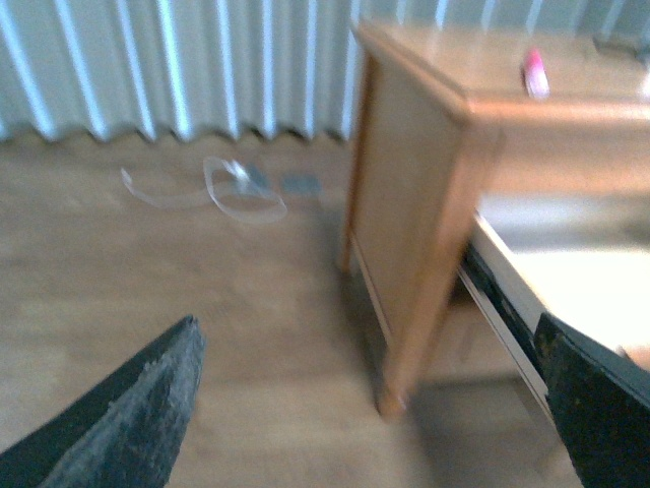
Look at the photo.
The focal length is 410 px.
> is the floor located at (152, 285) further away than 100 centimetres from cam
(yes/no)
No
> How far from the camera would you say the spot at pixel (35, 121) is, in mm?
1356 millimetres
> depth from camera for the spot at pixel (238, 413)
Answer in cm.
64.6 centimetres
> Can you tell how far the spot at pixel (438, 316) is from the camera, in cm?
49.0 centimetres
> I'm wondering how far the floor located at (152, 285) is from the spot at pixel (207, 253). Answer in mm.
147 millimetres
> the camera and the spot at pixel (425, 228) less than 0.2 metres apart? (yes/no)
No
